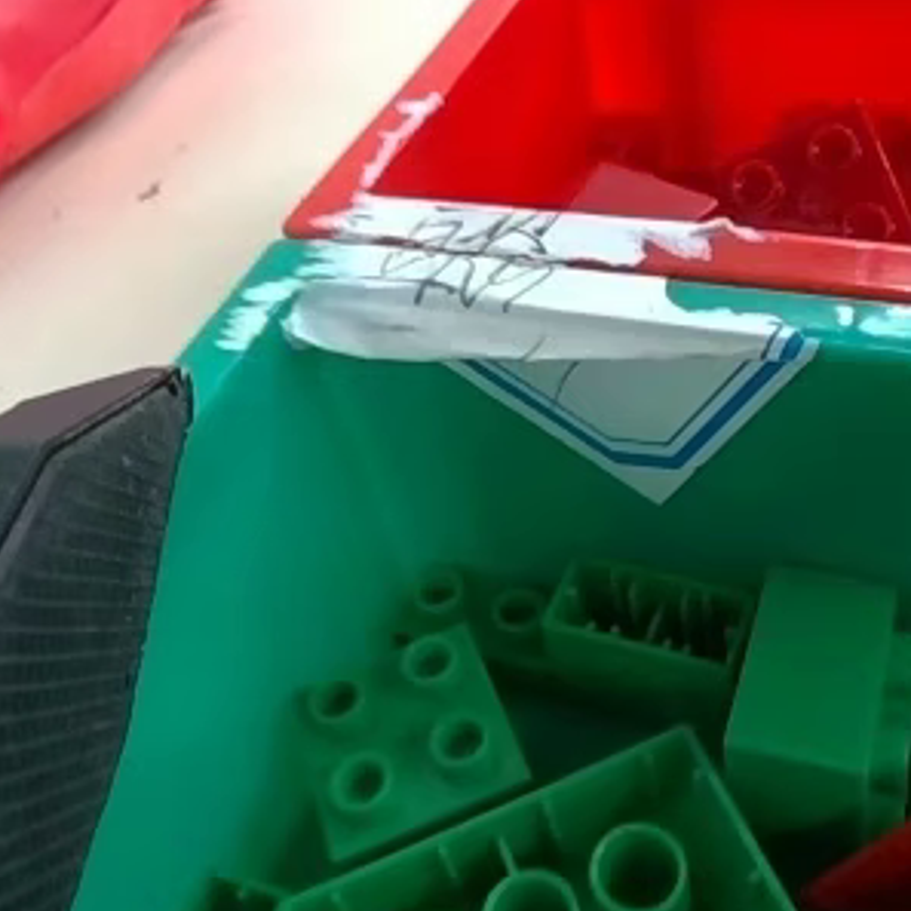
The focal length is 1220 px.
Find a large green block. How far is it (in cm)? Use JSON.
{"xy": [406, 737], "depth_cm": 17.7}
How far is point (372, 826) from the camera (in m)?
0.166
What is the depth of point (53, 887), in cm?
7.3
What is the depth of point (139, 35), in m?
0.399
